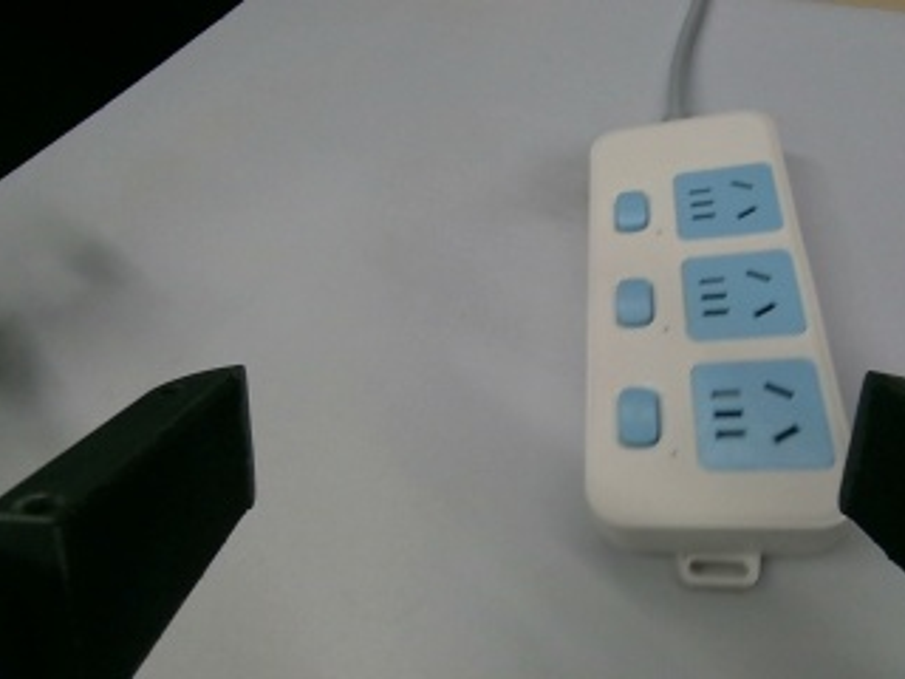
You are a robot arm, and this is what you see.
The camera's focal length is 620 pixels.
A grasp on the power strip requires a jaw opening of about 69 millimetres.
The white casing is roughly 69 millimetres across.
